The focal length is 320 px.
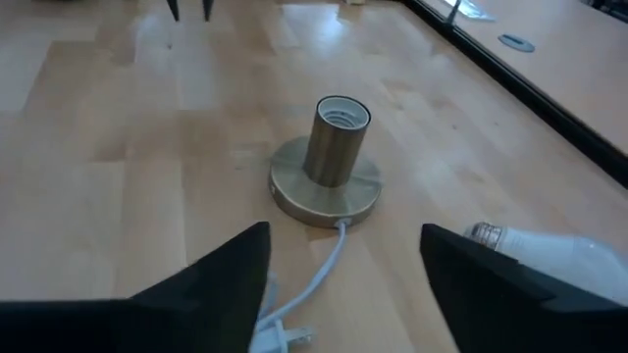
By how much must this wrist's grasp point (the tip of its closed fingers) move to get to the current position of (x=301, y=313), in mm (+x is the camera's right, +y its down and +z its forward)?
(-20, 68, 94)

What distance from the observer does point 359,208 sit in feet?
0.831

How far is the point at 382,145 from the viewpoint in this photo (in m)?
0.332

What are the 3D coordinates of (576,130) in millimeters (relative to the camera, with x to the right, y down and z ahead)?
(333, -61, 405)

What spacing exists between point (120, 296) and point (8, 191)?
12.2cm

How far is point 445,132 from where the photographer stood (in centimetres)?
36.8

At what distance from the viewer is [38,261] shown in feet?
0.647

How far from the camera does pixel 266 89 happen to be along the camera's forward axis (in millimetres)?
367

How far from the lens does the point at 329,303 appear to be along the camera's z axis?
21.0 cm

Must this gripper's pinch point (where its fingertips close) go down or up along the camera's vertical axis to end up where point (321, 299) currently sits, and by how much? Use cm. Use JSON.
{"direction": "down", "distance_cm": 6.2}

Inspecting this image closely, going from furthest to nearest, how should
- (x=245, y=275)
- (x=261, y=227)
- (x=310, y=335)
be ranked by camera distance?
(x=310, y=335) → (x=261, y=227) → (x=245, y=275)

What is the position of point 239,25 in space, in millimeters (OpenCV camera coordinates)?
(-113, -224, 468)

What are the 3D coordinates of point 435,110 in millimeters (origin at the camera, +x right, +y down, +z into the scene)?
(148, -85, 398)

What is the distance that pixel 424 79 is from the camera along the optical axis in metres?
0.450

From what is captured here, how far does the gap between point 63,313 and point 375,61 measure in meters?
0.483

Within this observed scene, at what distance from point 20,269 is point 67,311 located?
221 mm

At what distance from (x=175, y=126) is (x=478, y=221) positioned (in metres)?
0.290

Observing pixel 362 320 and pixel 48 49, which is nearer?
pixel 362 320

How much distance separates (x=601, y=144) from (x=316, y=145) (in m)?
0.379

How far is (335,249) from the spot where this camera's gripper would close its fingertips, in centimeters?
12.8

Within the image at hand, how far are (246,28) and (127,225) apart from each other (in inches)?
13.74

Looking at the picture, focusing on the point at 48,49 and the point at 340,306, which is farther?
the point at 48,49

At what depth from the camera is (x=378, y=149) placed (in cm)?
32.7

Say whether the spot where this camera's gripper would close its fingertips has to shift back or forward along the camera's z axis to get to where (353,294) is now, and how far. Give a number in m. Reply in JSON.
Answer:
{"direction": "forward", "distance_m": 0.108}

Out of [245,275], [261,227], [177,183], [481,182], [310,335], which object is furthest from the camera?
[481,182]

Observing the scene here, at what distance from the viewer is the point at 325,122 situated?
0.221 meters

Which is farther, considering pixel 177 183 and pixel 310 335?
pixel 177 183
